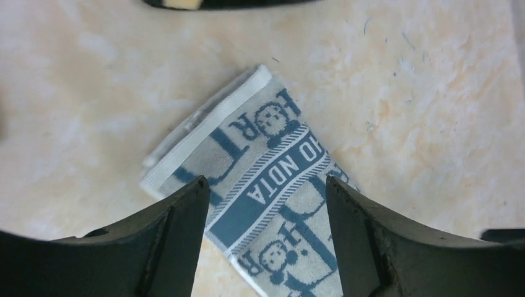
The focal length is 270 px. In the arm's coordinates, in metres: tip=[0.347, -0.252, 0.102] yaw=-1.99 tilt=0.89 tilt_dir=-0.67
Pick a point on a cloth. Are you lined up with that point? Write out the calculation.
Cloth: at (245, 142)
Where the gripper would land if lowered vertically: (239, 170)
Gap right in the picture ≈ 0.004 m
Gap up in the picture ≈ 0.023 m
Picture right, in the arm's axes = (cos(yaw), sin(yaw)) = (cos(-1.99), sin(-1.99)) = (-0.407, -0.913)
Picture up, in the arm's axes = (-sin(yaw), cos(yaw)) = (0.913, -0.407)
Move = gap right · picture right + gap up · picture up = 0.004 · (-0.407, -0.913) + 0.023 · (0.913, -0.407) = (0.019, -0.013) m
Target = tip + move = (0.347, -0.252) + (0.019, -0.013) = (0.366, -0.265) m
Distance to move = √(0.019² + (-0.013)²) = 0.023 m
Lined up (within 0.02 m)? 0.023 ≥ 0.02, so no
